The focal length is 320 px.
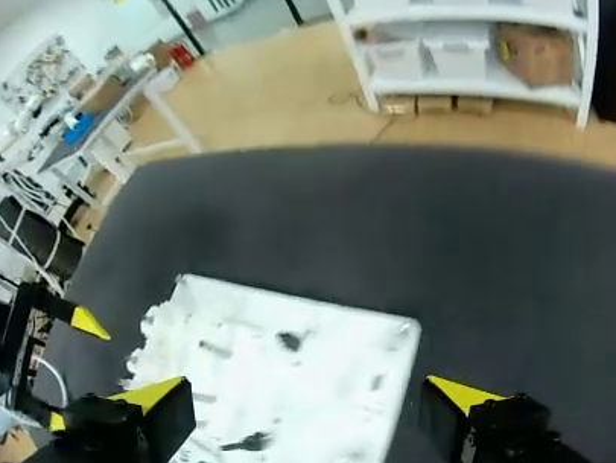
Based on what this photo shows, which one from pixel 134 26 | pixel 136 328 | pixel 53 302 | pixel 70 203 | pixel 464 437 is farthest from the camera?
pixel 134 26

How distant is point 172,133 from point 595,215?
2565 millimetres

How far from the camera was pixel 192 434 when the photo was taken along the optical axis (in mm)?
265

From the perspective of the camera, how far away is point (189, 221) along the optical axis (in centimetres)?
45.6

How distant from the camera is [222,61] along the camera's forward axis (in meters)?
2.94

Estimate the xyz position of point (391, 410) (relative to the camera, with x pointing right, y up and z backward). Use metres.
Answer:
(0.063, -0.134, -0.211)

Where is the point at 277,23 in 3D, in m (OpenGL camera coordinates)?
(-0.327, 2.149, -2.801)

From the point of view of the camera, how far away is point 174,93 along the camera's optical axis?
300.6 centimetres

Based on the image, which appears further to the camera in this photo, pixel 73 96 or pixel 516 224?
pixel 73 96

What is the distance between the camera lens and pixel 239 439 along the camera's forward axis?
0.807ft

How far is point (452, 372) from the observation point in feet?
0.70

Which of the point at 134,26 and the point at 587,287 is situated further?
the point at 134,26

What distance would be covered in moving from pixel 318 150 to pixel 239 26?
336.4 cm

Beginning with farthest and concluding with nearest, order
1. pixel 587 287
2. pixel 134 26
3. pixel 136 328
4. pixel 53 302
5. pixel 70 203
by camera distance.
pixel 134 26
pixel 70 203
pixel 136 328
pixel 53 302
pixel 587 287

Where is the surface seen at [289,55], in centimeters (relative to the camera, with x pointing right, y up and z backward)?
(-15.8, 144.2, -234.8)

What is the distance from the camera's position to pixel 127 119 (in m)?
2.95

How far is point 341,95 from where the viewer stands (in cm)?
173.7

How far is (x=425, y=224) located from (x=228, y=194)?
0.904 feet

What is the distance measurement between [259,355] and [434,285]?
17.3 centimetres

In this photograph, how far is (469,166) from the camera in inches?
12.34

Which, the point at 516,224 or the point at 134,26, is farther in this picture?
the point at 134,26

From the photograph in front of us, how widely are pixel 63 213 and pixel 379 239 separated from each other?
3.25 metres

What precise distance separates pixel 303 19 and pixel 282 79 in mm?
1158
